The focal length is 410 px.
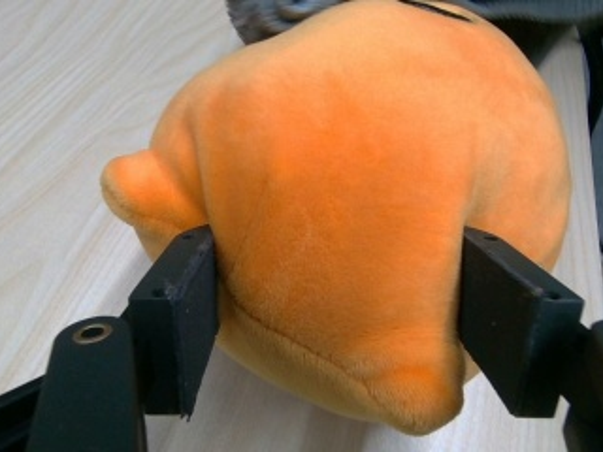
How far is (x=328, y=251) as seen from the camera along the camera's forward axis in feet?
0.268

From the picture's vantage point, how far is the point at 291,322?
0.085m

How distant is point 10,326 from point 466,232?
0.173m

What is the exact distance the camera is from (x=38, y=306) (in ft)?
0.546

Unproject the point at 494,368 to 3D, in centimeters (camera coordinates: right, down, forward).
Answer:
(3.6, 2.7, 7.7)

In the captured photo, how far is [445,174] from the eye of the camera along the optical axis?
83mm

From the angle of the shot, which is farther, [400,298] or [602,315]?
[602,315]

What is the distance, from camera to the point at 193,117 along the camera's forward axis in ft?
0.306

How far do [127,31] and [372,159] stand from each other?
0.867ft

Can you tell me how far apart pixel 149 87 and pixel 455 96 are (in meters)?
0.207

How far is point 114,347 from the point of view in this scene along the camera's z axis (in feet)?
0.197

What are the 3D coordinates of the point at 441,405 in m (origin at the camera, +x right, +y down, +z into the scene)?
(0.027, 0.035, 0.078)

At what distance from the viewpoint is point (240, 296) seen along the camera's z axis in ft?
0.294

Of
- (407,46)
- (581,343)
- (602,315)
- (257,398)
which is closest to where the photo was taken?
(581,343)

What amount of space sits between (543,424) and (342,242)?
125mm

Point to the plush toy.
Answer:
[351, 189]

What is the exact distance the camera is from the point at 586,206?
0.672 ft
